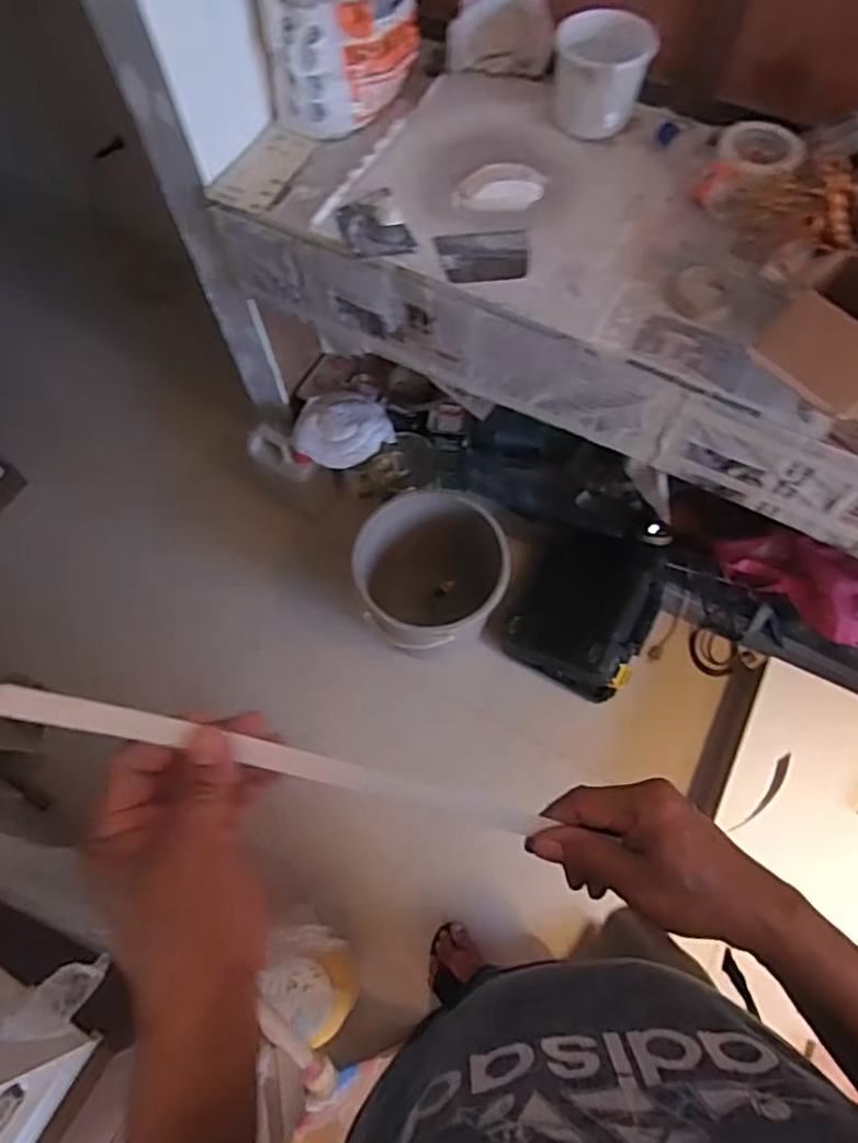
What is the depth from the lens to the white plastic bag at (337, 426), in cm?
150.2
